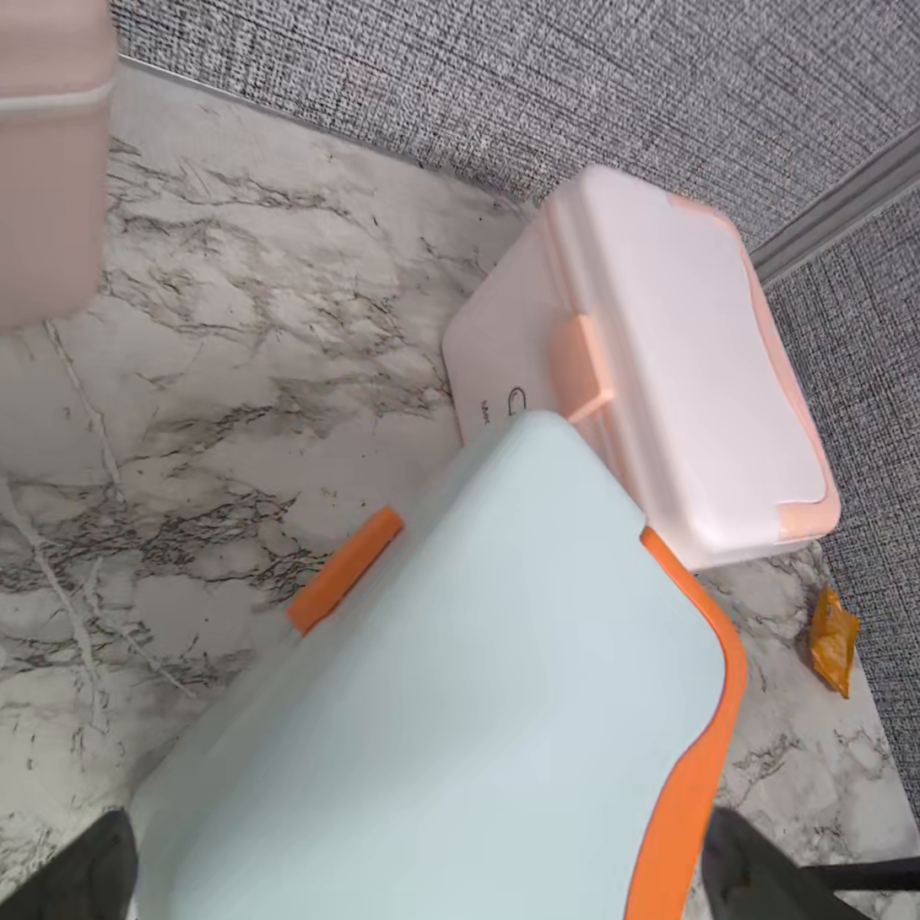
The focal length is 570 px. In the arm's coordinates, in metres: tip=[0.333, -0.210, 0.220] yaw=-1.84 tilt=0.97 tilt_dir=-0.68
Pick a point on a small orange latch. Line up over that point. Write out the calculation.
Small orange latch: pixel (330, 585)
Going straight down, the gripper lands at: (295, 813)
Error right in the picture ~ 0.015 m
Error up in the picture ~ 0.062 m
Picture right, in the arm's axes = (cos(yaw), sin(yaw)) = (cos(-1.84), sin(-1.84)) = (-0.266, -0.964)
Picture up, in the arm's axes = (-sin(yaw), cos(yaw)) = (0.964, -0.266)
Move = error right * picture right + error up * picture up = 0.015 * (-0.266, -0.964) + 0.062 * (0.964, -0.266) = (0.056, -0.031) m
Target = tip + move = (0.333, -0.210) + (0.056, -0.031) = (0.389, -0.241) m
Length of the move = sqrt(0.056**2 + (-0.031)**2) = 0.064 m
Lined up before the move (within 0.02 m)? 0.064 >= 0.02, so no
